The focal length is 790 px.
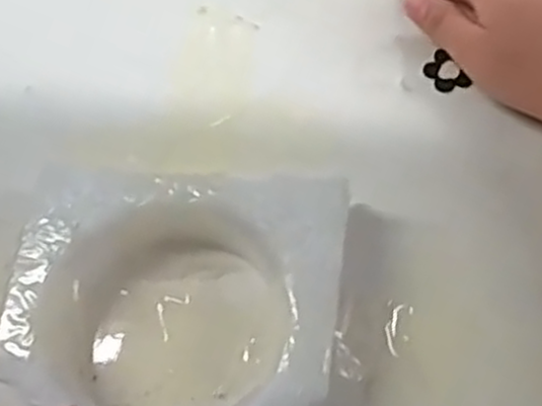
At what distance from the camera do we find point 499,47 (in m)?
0.40

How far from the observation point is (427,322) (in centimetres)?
36.9

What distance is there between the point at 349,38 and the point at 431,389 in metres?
0.20

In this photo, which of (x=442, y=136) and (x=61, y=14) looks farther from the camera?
(x=61, y=14)

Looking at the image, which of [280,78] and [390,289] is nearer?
[390,289]

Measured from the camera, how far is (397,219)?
15.43 inches

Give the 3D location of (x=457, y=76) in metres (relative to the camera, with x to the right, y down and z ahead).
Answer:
(0.101, -0.069, 0.426)

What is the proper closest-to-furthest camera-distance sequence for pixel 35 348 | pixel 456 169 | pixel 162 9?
pixel 35 348 < pixel 456 169 < pixel 162 9

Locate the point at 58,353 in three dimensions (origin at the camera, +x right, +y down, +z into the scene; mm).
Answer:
(-97, 69, 359)

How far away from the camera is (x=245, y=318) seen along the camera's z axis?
372mm

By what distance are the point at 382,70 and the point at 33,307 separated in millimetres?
218

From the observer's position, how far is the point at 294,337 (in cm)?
33.5

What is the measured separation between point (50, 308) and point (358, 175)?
0.541 ft

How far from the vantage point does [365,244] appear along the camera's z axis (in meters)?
0.39

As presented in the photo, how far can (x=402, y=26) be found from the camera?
1.430 ft

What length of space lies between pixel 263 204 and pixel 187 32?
0.469ft

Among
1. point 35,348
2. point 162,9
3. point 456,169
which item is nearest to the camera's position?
point 35,348

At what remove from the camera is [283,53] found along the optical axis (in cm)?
43.9

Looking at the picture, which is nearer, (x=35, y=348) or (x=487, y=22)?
(x=35, y=348)

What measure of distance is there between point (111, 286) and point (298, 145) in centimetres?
12.1

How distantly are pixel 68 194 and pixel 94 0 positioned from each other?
5.99 inches

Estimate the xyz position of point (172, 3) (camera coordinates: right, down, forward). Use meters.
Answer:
(-0.057, -0.116, 0.459)

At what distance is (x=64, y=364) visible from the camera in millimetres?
361
